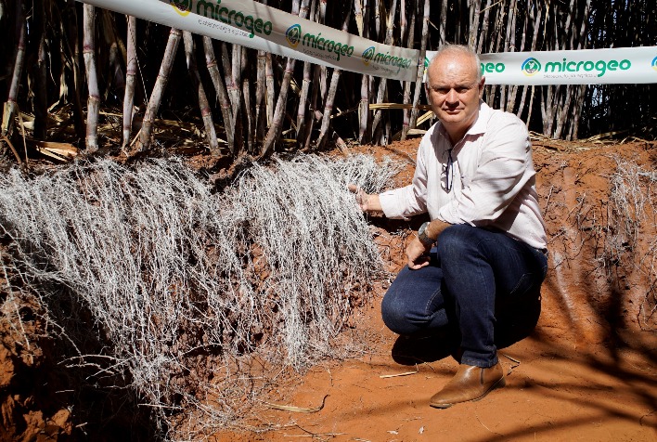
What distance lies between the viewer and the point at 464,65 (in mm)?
2092

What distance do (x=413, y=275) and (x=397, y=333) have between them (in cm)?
35

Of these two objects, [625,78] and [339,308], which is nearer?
[339,308]

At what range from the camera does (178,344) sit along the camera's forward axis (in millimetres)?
2158

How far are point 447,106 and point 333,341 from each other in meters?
1.12

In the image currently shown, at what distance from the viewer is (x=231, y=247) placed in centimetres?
240

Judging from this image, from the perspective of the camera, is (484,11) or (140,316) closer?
(140,316)

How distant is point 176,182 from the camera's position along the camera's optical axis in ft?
8.02

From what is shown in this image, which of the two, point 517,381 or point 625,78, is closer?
point 517,381

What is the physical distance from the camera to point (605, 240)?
9.27ft

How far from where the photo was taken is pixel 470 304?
2023 mm

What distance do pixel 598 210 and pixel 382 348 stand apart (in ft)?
4.22

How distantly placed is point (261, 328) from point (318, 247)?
17.2 inches

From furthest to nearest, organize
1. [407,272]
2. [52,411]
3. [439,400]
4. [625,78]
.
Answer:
[625,78]
[407,272]
[439,400]
[52,411]

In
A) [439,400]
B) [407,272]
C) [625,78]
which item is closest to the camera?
[439,400]

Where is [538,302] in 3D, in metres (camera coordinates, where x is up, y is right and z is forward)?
(-0.38, 0.97, 2.69)

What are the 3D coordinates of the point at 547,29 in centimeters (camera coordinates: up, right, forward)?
(131, 150, 399)

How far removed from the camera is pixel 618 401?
208cm

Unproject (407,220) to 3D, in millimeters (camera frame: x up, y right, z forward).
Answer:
(2, 388, 2846)

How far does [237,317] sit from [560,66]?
2.33 m

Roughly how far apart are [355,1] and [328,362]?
1918mm

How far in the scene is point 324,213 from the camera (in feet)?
8.67

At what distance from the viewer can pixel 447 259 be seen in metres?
2.04
